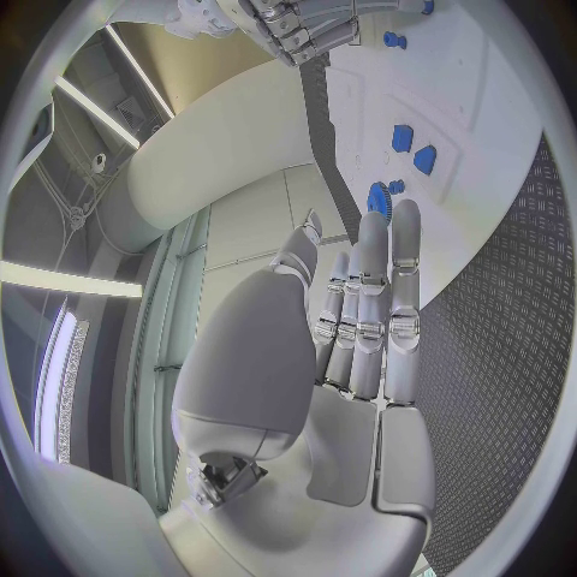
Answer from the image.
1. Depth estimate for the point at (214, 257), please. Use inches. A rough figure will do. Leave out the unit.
55
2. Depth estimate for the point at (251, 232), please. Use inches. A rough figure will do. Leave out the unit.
56
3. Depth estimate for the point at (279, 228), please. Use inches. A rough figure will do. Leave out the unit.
55
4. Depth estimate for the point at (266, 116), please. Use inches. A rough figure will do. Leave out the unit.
36
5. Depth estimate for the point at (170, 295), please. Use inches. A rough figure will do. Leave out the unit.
73
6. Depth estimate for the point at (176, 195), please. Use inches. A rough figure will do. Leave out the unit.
48
